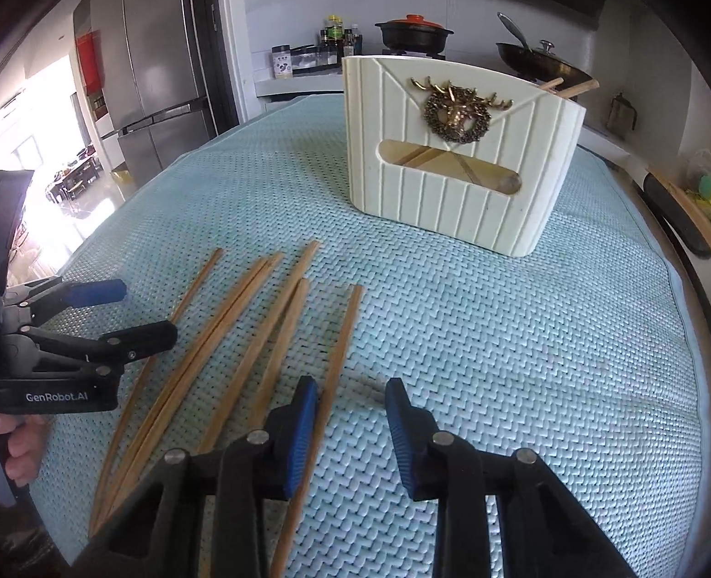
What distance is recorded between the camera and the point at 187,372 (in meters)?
0.131

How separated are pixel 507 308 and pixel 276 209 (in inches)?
7.85

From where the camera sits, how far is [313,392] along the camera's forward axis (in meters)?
0.112

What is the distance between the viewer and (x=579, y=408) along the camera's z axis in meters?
0.111

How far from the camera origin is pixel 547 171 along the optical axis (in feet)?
0.427

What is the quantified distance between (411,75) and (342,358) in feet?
0.539

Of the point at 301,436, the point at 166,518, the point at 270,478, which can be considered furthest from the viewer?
the point at 301,436

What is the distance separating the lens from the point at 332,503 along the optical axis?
9.3 centimetres

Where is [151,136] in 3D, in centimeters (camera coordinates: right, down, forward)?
(-86.7, -68.5, 84.1)

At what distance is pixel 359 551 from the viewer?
0.256ft

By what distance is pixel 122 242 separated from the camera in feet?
0.766

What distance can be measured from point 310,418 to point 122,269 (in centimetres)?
23.8

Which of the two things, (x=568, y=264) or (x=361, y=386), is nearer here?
(x=361, y=386)

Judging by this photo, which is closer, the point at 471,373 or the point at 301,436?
the point at 301,436

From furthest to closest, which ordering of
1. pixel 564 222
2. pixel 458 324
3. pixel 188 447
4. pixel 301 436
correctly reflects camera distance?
pixel 564 222 > pixel 458 324 > pixel 188 447 > pixel 301 436

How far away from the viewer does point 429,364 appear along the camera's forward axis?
0.455ft

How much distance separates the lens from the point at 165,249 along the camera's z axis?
213 mm

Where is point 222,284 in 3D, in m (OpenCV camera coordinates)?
(-0.092, -0.004, 0.179)

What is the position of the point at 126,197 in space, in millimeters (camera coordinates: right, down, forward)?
(-1497, -647, 1329)

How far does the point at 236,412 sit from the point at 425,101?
19.8 cm

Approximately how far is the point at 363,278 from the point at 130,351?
0.472ft

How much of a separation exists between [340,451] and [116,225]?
0.374 m
